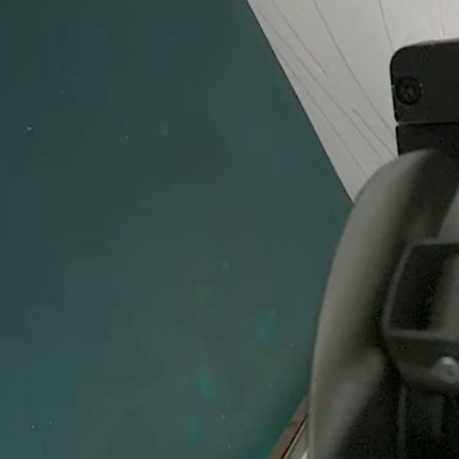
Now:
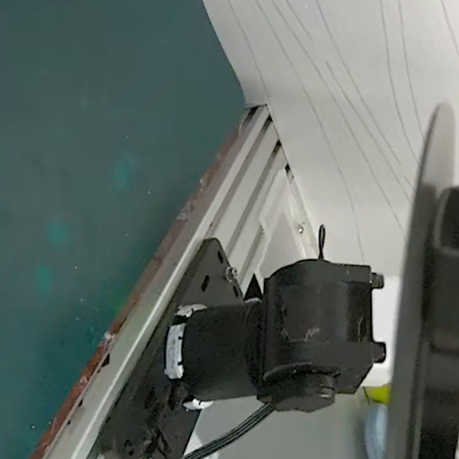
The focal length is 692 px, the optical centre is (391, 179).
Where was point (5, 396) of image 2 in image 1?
out of view
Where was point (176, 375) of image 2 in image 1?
out of view
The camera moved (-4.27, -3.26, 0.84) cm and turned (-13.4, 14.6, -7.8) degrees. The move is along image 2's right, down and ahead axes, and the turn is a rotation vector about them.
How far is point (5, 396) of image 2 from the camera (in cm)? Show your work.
Match in image 1: out of view, so can't triangulate
Depth by eye ≈ 34.8 cm
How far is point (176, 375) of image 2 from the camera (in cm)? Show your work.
Match in image 1: out of view, so can't triangulate
Depth by eye ≈ 47.1 cm
